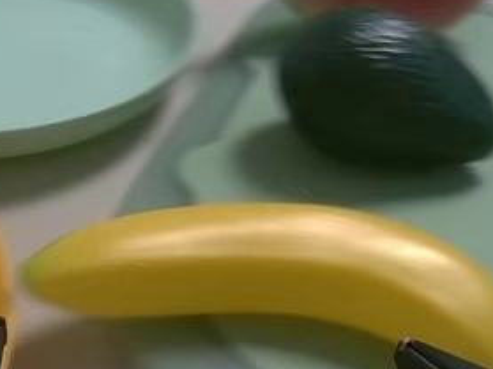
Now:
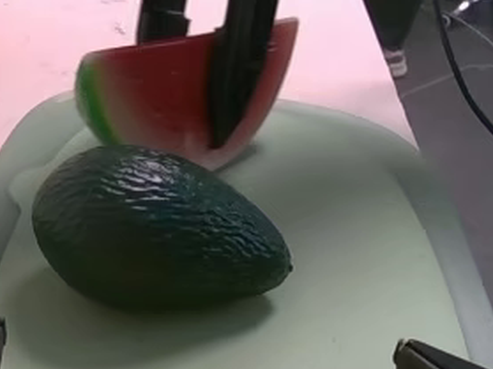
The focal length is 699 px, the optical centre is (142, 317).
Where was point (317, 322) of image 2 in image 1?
out of view
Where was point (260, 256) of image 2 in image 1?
[476, 122]
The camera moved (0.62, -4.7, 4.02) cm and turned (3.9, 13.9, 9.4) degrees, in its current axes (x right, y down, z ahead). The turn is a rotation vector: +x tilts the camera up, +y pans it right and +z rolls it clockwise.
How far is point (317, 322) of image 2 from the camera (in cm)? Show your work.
Match in image 1: out of view, so can't triangulate
Depth by eye ≈ 25.5 cm
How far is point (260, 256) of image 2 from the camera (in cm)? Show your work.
Match in image 1: (476, 122)
Lens distortion: small
Without the rotation = (476, 122) rotated by (-3.9, -13.9, -9.4) degrees = (254, 151)
Shift in y = 151 - 256 = -105 px
Pixels from centre = 151 - 317 = -166 px
Depth = (focal length · move down - pixels from centre · move ahead) / shift = (699 · (-4.7) - (-166) · 4.02) / (-105) = (-3285.3 - (-667.32)) / (-105) = -2617.98 / (-105) = 24.9 cm
